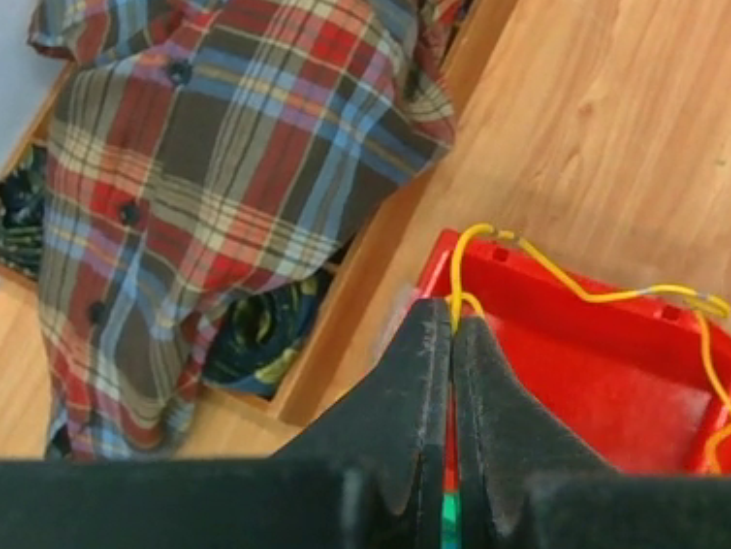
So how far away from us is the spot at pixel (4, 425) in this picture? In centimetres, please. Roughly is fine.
Depth: 58 centimetres.

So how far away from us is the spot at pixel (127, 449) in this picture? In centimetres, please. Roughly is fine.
Approximately 50 centimetres.

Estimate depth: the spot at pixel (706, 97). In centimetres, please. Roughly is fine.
Roughly 49 centimetres from the viewpoint.

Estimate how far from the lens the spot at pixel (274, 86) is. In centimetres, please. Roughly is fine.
About 40 centimetres.

